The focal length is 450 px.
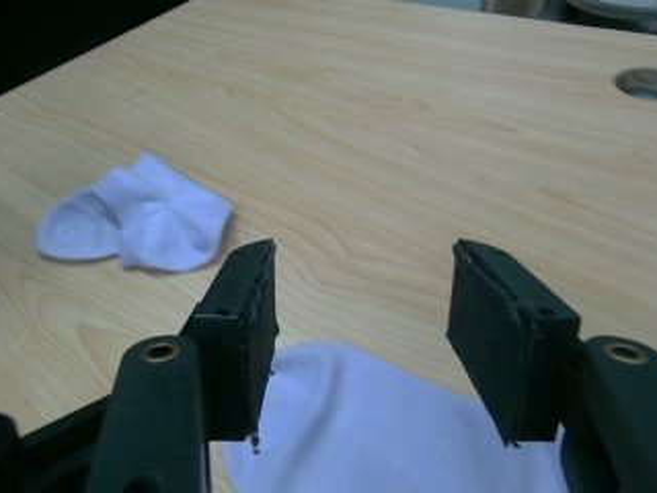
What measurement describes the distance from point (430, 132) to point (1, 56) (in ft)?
2.038

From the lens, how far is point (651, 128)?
0.997 ft

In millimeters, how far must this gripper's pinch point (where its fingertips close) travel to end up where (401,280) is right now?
135

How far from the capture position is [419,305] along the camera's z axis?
23.1 cm

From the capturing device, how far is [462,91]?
36.6 cm

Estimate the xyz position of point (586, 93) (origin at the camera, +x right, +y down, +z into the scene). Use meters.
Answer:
(0.199, -0.118, 0.343)

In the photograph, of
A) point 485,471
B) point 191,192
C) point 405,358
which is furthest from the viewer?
point 191,192

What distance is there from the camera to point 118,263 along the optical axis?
0.279 m

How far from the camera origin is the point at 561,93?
0.347 m

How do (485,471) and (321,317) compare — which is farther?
(321,317)

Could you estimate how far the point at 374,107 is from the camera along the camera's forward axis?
0.364 m

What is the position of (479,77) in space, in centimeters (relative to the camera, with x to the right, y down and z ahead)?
(12.8, -14.4, 37.7)

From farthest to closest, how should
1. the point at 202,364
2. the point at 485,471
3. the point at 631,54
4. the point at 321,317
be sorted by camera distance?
the point at 631,54 > the point at 321,317 > the point at 485,471 > the point at 202,364

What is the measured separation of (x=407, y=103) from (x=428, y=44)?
109mm

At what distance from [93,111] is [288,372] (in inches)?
13.75

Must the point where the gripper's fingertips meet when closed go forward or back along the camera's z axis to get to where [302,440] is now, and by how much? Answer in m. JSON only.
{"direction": "forward", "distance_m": 0.076}

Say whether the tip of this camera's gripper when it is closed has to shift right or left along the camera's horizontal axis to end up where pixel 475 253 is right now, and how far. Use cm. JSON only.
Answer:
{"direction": "right", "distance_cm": 2.2}

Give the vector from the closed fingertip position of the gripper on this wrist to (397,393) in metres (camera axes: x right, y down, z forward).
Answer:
(0.022, 0.059, 0.086)

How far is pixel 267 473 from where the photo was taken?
7.11 inches

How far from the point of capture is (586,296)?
0.729ft

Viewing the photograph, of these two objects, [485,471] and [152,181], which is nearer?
[485,471]

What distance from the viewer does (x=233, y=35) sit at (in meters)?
0.503

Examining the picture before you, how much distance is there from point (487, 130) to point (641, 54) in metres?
0.171

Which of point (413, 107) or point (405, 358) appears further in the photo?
point (413, 107)

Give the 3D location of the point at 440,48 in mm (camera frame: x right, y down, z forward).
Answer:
(106, -188, 423)

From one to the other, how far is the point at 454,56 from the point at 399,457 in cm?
35.5

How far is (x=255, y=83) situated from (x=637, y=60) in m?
0.328
